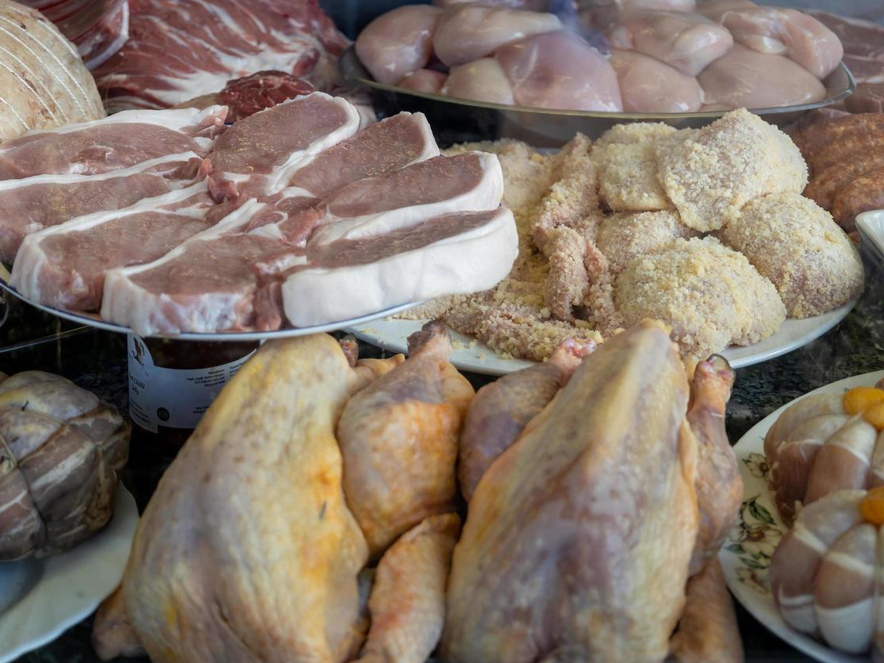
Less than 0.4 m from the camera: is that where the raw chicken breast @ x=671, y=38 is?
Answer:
No
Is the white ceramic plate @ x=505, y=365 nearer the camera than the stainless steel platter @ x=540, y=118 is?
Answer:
Yes
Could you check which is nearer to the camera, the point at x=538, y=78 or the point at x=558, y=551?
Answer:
The closer one is the point at x=558, y=551.
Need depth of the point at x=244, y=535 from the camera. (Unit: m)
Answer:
The camera is 0.63 m from the point at x=244, y=535.
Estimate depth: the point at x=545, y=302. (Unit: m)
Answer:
Roughly 0.89 m.
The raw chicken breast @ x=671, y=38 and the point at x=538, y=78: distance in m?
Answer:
Close to 0.11 m.
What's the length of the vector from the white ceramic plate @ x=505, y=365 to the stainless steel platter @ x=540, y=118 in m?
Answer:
My estimate is 0.25 m.
